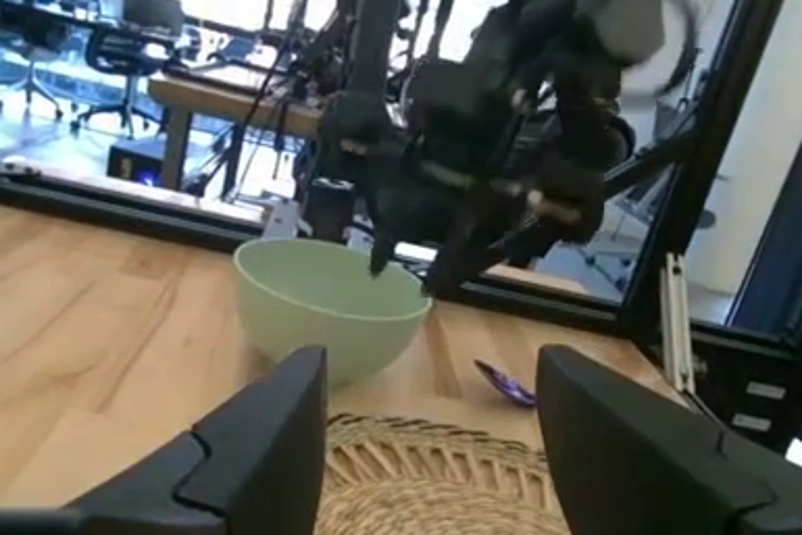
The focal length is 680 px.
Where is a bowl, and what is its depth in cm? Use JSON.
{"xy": [363, 321], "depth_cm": 46.1}
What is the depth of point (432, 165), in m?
0.42
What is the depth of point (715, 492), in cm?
6.1
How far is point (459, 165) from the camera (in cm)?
41.5
